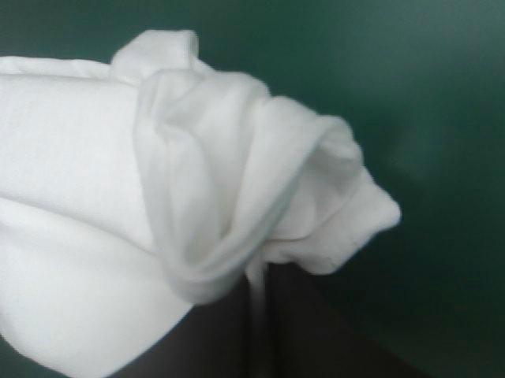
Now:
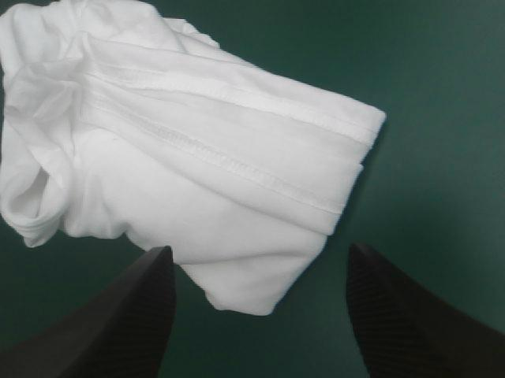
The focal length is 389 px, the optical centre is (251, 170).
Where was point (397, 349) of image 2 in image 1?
on the gripper
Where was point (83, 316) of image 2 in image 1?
on the gripper
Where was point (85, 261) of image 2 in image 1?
out of view
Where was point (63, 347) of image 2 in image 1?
on the gripper
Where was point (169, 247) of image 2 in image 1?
on the gripper
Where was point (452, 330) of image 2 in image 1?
on the gripper
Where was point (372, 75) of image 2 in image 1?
out of view
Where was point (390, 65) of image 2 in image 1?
out of view
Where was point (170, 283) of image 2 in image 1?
on the gripper
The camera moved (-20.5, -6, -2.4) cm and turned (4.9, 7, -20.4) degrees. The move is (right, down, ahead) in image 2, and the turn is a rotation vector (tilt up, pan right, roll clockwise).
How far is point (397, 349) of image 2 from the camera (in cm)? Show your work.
Same point in image 1: it moves with the camera, so can't triangulate
Depth by eye ≈ 8.4 cm
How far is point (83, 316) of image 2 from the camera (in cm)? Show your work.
Same point in image 1: it moves with the camera, so can't triangulate
Depth by eye ≈ 8.1 cm
